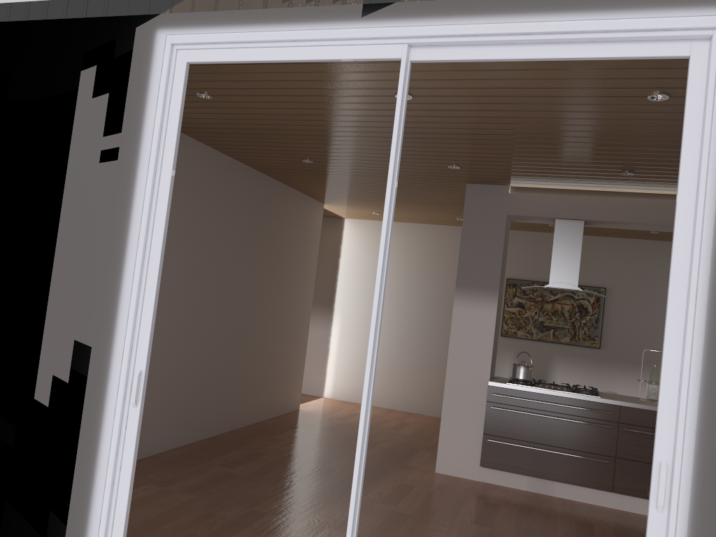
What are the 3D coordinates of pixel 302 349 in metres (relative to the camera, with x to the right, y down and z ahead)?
(-0.71, 1.05, 7.96)

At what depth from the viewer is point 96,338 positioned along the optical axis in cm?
284

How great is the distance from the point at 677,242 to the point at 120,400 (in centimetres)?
236

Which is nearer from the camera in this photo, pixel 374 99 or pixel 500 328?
pixel 374 99

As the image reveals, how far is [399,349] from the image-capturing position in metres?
8.93

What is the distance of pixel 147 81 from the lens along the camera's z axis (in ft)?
9.43

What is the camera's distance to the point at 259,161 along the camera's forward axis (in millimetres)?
5964

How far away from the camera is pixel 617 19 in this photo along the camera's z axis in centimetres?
224

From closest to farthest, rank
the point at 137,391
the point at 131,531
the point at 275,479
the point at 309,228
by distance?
the point at 137,391 < the point at 131,531 < the point at 275,479 < the point at 309,228

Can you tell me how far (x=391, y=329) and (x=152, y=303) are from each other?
21.0 ft

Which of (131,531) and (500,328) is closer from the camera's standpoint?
(131,531)

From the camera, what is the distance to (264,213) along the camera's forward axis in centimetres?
665

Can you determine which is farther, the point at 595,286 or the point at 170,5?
the point at 595,286

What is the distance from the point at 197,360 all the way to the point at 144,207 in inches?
123

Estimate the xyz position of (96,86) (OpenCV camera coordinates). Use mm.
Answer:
(-1254, -872, 2970)

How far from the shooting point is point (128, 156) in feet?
9.42

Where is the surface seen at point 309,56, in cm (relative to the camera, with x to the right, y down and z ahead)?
(-21, -91, 265)

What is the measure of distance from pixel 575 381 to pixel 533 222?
3.14m

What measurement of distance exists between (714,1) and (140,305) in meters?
2.55

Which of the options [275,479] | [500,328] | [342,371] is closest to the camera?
[275,479]

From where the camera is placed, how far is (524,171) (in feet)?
16.8

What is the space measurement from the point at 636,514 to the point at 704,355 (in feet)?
12.2

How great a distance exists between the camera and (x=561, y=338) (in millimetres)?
8220
